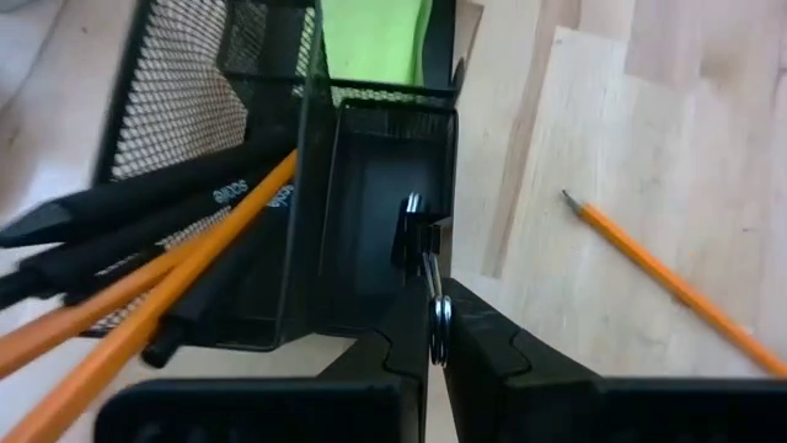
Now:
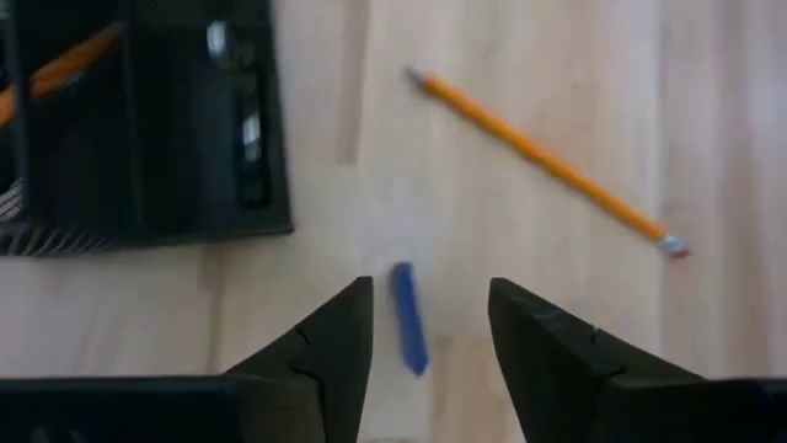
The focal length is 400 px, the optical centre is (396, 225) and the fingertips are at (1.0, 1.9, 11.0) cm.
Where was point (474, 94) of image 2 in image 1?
[628, 231]
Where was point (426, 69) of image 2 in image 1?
[580, 197]
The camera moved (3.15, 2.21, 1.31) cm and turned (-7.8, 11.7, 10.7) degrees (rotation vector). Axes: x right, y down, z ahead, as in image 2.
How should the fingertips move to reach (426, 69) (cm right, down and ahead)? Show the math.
Match in image 1: (580, 197)
Lens distortion: small
With the camera's turn undone = (580, 197) rotated by (7.8, -11.7, -10.7) degrees = (479, 120)
Disparity in x = 479 − 426 = 53 px
Pixels from centre = 479 − 396 = 83 px
Depth = (focal length × move right − pixels from centre × move ahead) ÷ disparity = (400 × 3.15 − 83 × 1.31) ÷ 53 = (1260 − 108.73) ÷ 53 = 1151.27 ÷ 53 = 21.7 cm
Right of the camera = (x − centre x) × depth ÷ focal length = (426 − 396) × 21.7 ÷ 400 = 1.6 cm
Down from the camera = (y − centre y) × depth ÷ focal length = (69 − 225) × 21.7 ÷ 400 = -8.5 cm
Offset = (right, down, depth) − fingertips = (1.6, -8.5, 21.7) − (1.0, 1.9, 11.0) = (0.6, -10.4, 10.7) cm
Between the fingers? no
